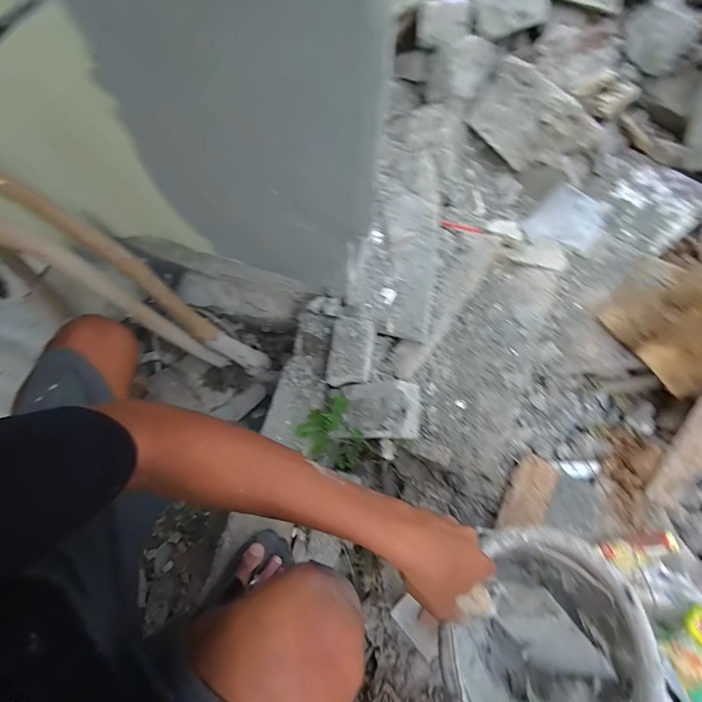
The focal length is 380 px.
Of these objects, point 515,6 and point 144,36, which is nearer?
point 144,36

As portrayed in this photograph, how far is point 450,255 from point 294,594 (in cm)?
66.2

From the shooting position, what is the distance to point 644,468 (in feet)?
2.09

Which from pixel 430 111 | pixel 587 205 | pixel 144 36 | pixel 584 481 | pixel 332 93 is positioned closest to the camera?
pixel 144 36

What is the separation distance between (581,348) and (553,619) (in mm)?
418

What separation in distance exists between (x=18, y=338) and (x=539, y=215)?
1023 millimetres

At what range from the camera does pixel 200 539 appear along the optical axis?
2.789ft

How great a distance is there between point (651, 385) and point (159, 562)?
3.426ft

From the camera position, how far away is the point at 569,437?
0.68m

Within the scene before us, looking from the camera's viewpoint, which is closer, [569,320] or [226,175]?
[226,175]

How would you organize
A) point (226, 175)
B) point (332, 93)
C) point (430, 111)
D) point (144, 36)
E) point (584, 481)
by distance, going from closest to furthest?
point (144, 36) → point (332, 93) → point (226, 175) → point (584, 481) → point (430, 111)

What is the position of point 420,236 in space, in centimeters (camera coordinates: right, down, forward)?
(14.1, -23.1, 76.4)

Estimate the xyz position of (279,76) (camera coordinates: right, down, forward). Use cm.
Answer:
(-8.1, -31.1, 42.9)

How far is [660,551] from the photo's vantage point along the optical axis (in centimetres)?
59.6

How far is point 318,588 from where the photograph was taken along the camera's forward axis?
10.40 inches

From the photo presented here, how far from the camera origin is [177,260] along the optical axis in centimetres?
79.8

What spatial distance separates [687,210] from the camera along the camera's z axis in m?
0.67

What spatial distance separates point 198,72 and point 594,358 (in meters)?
0.70

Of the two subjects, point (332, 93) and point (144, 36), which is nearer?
point (144, 36)

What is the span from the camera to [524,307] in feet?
2.36

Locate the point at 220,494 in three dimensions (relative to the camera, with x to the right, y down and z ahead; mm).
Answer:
(-104, 114, 302)

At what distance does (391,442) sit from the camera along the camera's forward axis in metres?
0.67

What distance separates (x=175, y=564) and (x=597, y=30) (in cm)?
137.7
